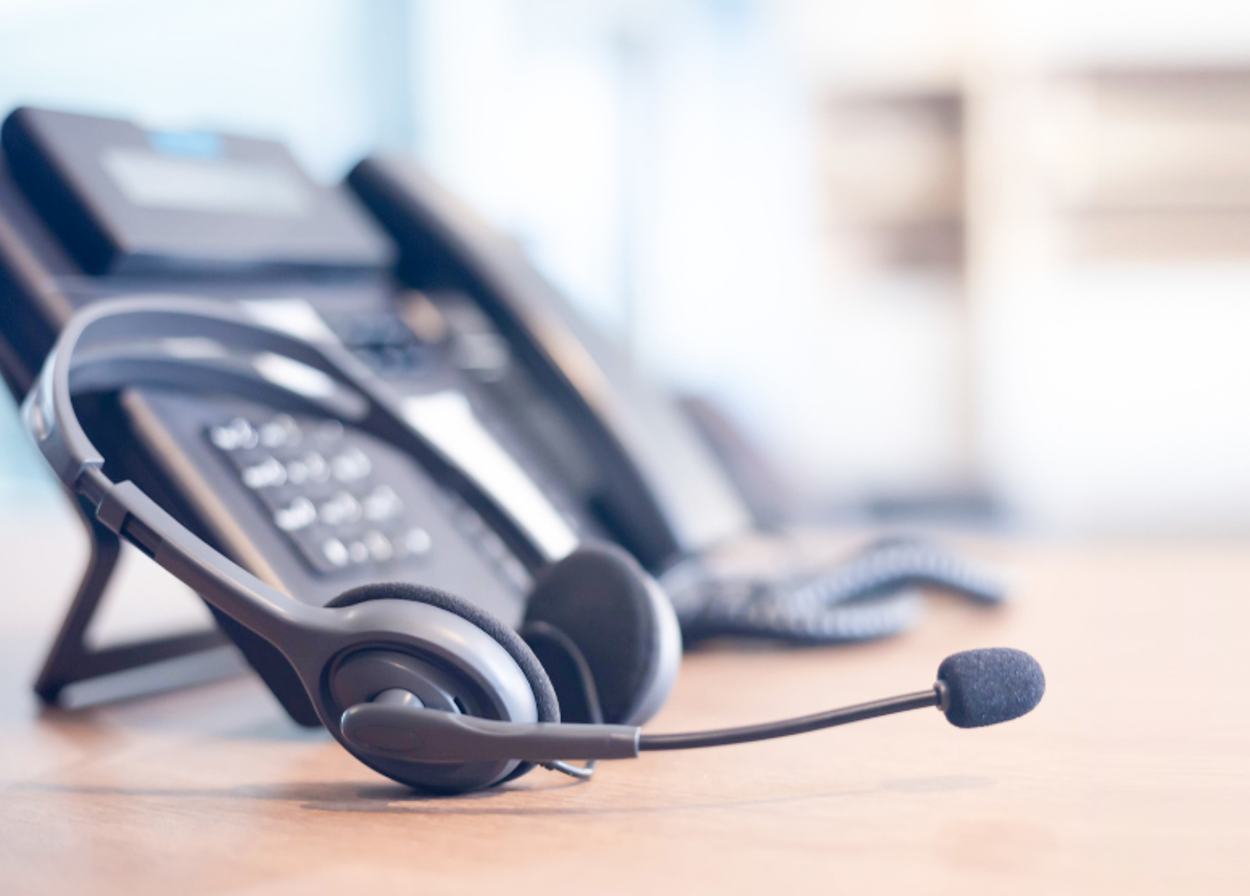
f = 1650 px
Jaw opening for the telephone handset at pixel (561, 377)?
Around 49 mm
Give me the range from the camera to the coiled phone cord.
Around 614 mm
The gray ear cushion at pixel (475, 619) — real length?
Around 57 mm
